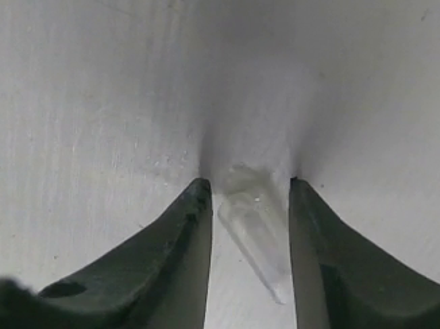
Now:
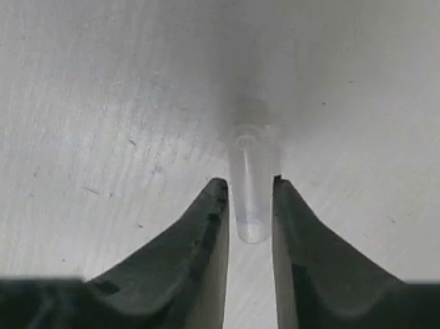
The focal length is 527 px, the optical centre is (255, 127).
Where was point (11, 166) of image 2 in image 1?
[33, 250]
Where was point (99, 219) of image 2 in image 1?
hidden
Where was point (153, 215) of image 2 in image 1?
hidden
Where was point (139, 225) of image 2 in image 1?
hidden
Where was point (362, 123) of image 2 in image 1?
[364, 201]
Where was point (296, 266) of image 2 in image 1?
on the gripper
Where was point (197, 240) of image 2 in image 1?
on the gripper
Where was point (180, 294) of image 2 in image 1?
on the gripper
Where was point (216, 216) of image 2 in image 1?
on the gripper
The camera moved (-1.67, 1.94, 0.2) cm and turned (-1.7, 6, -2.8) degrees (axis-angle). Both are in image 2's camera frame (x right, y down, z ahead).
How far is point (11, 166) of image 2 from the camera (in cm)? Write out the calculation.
Same point in image 1: (33, 250)
Lens distortion: small
Corrected for the turn = (33, 250) rotated by (1.7, -6, 2.8) degrees = (-39, 227)
Shift in y = 227 − 166 = 61 px
Pixels from centre = 227 − 127 = 100 px
Depth = (focal length × move down − pixels from centre × move ahead) / shift = (527 × 1.94 − 100 × 0.2) / 61 = (1022.38 − 20) / 61 = 1002.38 / 61 = 16.4 cm
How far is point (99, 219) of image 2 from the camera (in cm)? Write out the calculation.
Same point in image 1: hidden, so can't triangulate
Estimated depth ≈ 17.6 cm
